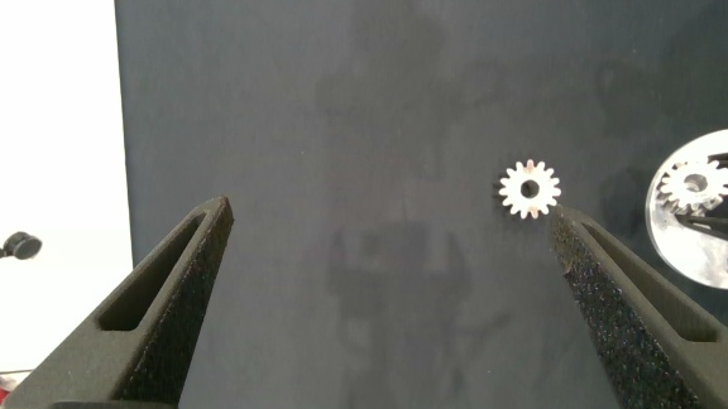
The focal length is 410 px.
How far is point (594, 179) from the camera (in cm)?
36.8
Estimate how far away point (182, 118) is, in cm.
40.1
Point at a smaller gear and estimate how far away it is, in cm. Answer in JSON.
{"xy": [531, 191], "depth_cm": 37.0}
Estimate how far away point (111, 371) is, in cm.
6.7
